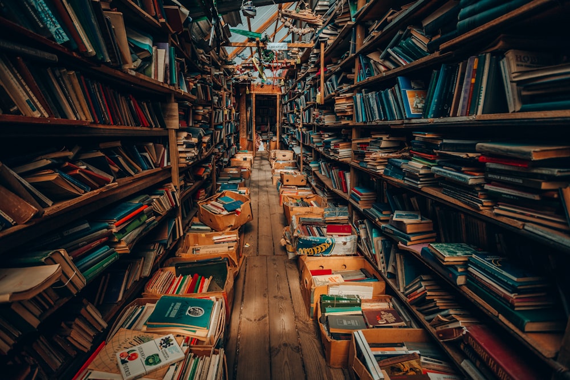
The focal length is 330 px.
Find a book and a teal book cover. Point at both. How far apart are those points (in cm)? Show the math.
Book: pixel (182, 313), depth ~ 127.0 cm
Teal book cover: pixel (504, 268), depth ~ 95.9 cm
Offset across the image ~ 106.0 cm
Depth offset = 127.0 - 95.9 = 31.1 cm
Distance = sqrt(offset across the image**2 + depth offset**2) = sqrt(106.0**2 + 31.1**2) = 110.5 cm
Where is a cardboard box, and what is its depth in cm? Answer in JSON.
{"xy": [194, 347], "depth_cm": 113.0}
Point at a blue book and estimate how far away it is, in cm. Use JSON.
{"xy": [438, 91], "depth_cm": 119.4}
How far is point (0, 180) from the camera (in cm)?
84.3
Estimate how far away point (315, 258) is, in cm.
184.6
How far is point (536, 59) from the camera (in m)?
0.917
